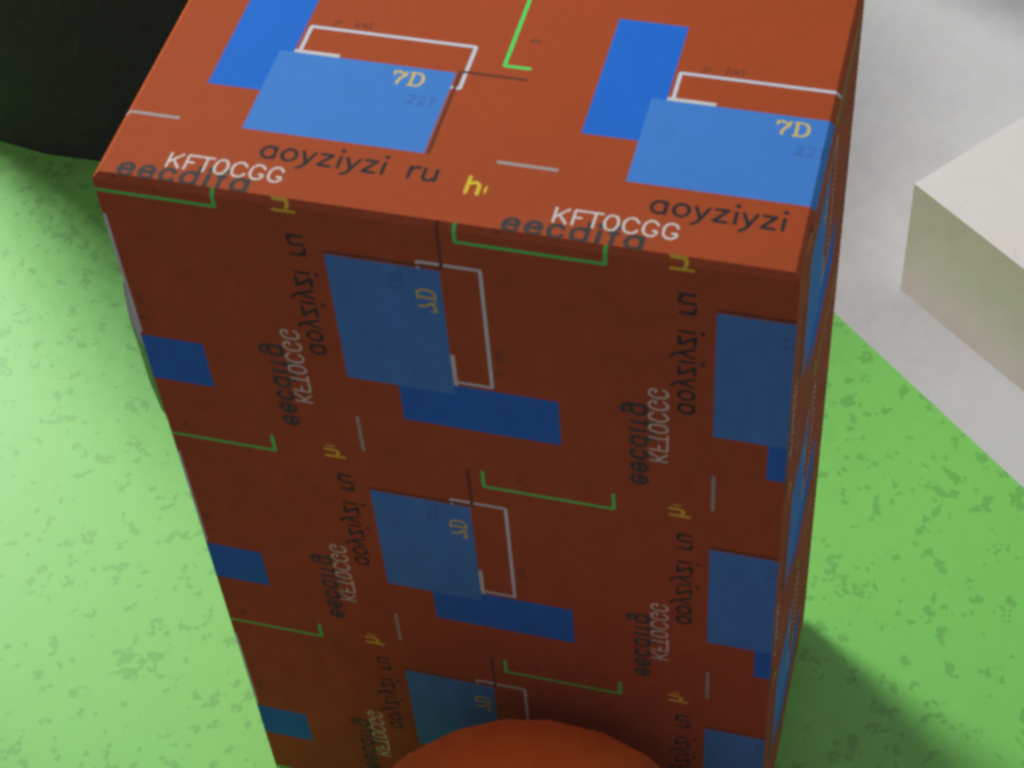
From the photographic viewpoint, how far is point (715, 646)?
1.028ft

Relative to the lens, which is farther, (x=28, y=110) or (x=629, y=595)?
(x=28, y=110)

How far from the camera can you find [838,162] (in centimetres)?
28.0

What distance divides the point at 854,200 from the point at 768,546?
20.6 centimetres

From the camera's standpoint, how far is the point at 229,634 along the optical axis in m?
0.409

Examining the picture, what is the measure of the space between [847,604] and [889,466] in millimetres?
37

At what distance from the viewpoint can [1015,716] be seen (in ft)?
1.267

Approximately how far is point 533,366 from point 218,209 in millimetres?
47

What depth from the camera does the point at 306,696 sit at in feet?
1.188

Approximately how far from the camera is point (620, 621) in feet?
1.033

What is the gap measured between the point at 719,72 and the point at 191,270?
0.254 feet

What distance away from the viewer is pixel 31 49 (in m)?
0.475

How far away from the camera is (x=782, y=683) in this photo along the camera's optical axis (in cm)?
36.0

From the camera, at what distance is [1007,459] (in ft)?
1.398

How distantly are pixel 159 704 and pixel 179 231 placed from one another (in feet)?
0.524

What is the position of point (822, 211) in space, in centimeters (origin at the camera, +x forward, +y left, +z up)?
(26.3, -4.1, 2.3)

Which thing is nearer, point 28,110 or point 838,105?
point 838,105

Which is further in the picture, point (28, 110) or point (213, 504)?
point (28, 110)

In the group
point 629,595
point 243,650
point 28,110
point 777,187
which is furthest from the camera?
point 28,110

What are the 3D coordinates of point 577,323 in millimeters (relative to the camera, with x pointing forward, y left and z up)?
(261, -9, 8)

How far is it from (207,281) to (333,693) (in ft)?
0.362

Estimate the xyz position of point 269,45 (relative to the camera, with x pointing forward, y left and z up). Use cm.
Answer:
(27.7, 3.4, 4.7)

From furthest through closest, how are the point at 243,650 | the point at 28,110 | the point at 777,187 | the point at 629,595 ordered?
the point at 28,110 > the point at 243,650 > the point at 629,595 > the point at 777,187
